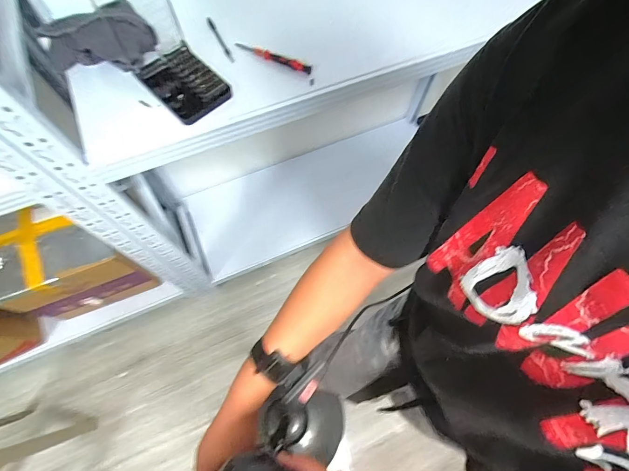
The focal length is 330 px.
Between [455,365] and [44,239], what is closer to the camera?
[455,365]

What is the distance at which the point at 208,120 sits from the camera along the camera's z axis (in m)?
0.570

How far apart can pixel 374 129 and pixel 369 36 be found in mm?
393

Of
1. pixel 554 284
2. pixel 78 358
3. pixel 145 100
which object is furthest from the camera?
pixel 78 358

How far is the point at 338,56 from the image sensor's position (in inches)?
46.85

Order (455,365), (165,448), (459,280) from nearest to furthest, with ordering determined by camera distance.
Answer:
1. (459,280)
2. (455,365)
3. (165,448)

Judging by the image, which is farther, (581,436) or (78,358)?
(78,358)

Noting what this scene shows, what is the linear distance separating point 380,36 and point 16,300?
1.446 metres

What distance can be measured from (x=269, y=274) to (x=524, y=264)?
3.976ft

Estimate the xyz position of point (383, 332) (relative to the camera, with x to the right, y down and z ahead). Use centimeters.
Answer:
(12.1, 17.0, 57.9)

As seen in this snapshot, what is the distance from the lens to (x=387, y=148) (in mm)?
1604

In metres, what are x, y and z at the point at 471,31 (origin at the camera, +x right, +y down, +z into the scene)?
(0.668, -0.866, 1.404)

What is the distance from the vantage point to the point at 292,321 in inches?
15.53

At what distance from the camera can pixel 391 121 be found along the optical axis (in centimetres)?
150.4

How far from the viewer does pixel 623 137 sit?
0.569ft

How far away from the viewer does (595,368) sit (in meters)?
0.223

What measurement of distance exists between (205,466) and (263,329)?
0.936 m

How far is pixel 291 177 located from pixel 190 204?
0.449 metres

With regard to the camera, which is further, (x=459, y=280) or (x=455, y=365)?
(x=455, y=365)

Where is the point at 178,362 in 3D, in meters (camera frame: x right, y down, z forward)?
(-0.509, 0.474, 1.235)

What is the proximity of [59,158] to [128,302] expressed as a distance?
0.833m

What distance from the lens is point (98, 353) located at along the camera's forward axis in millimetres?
1305

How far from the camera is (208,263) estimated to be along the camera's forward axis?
127.5 cm
